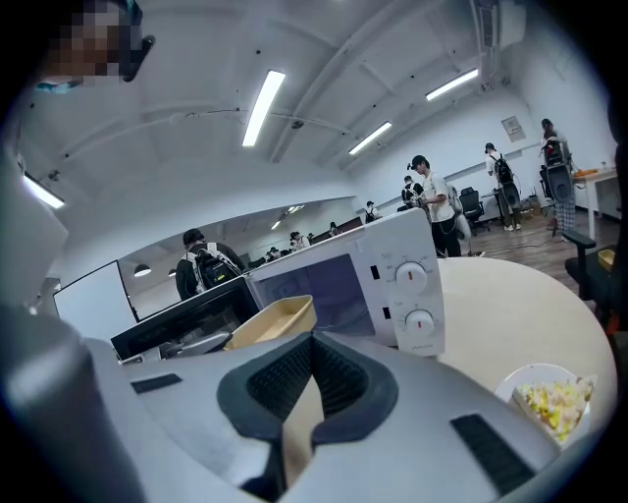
Prompt: Which is the closer of the two, the container at (276, 319) or the microwave at (392, 276)?
A. the microwave
B. the container
Response: A.

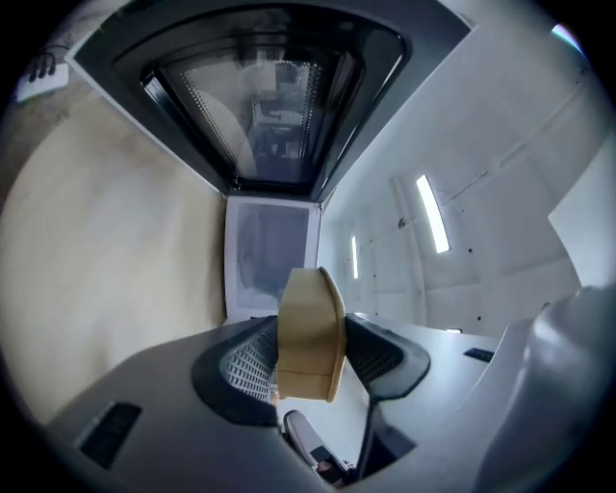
Prompt: Which is the closer of the two, pixel (205, 171) or pixel (283, 213)?
A. pixel (283, 213)
B. pixel (205, 171)
Response: B.

